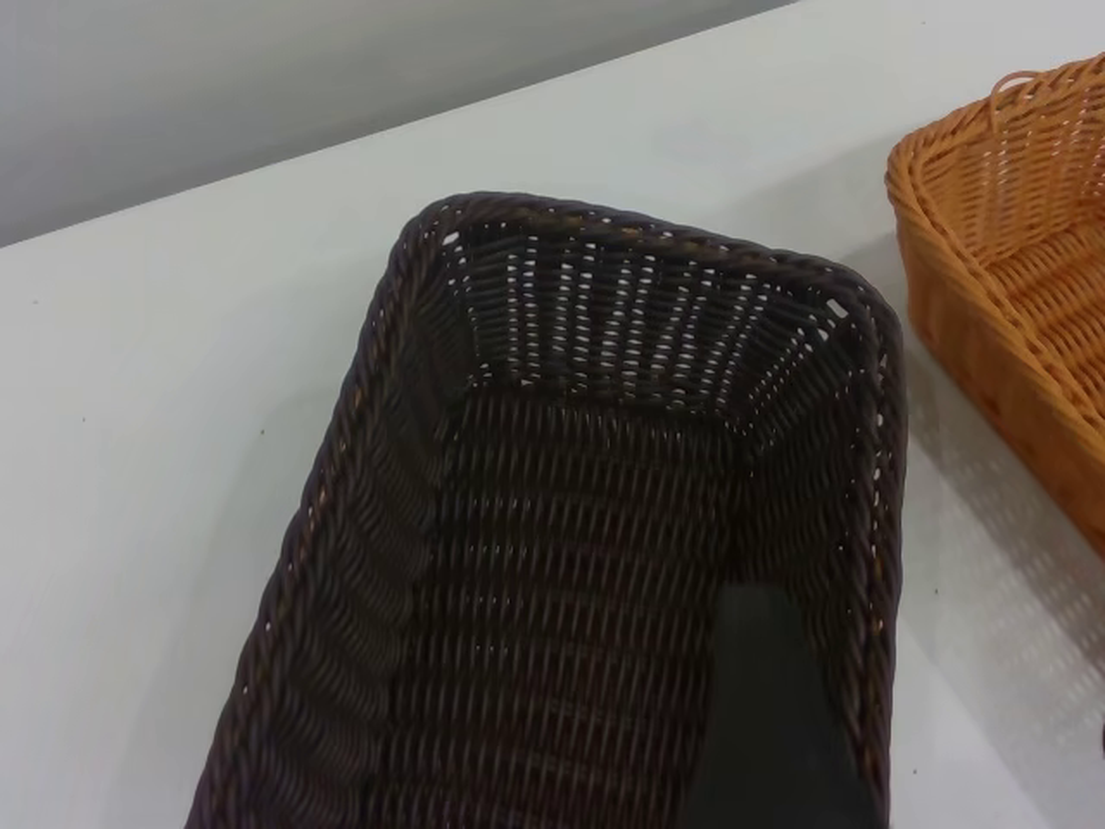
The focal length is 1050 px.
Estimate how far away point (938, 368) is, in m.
0.539
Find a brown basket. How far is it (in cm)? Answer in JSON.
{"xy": [605, 415], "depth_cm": 49.6}
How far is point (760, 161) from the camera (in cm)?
60.6
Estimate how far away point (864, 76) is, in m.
0.644
